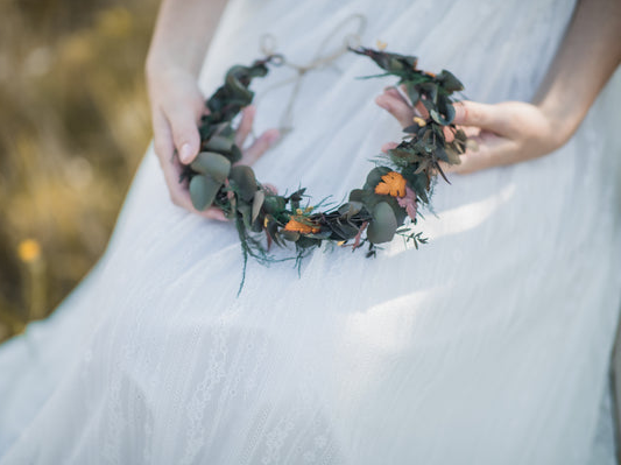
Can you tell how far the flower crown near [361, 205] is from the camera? 54.2 cm.
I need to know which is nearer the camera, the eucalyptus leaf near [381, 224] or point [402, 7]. The eucalyptus leaf near [381, 224].
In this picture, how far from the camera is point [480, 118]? 58.5 cm.
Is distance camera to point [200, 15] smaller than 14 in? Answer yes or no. No.
